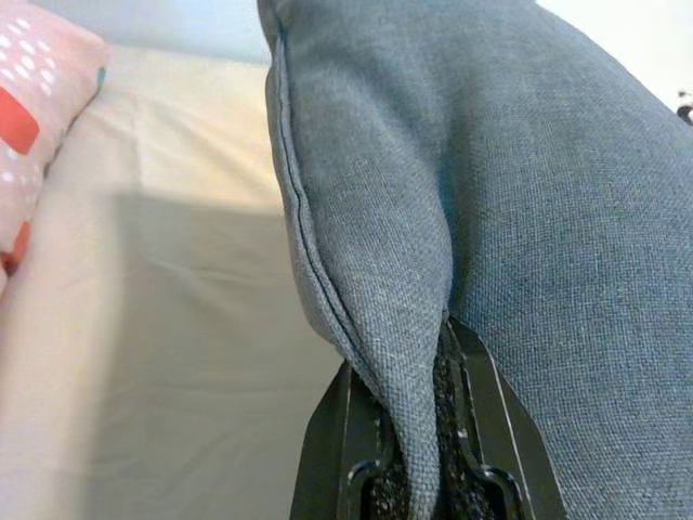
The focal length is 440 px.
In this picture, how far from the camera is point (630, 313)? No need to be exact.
4 inches.
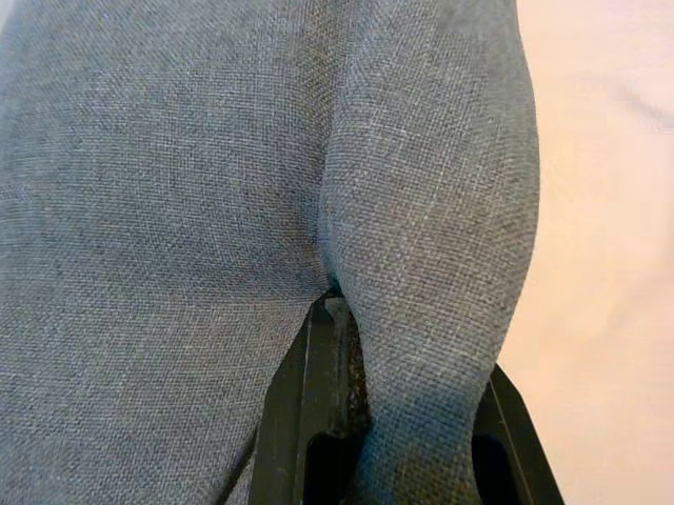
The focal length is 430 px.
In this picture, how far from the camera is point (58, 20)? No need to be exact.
5 inches.
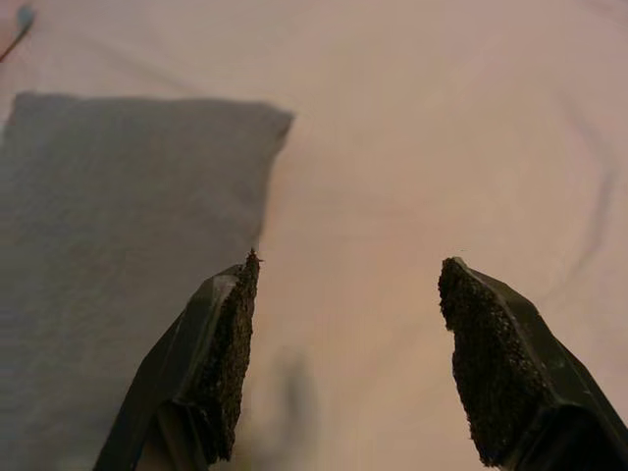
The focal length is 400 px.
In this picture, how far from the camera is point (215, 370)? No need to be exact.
3 inches.
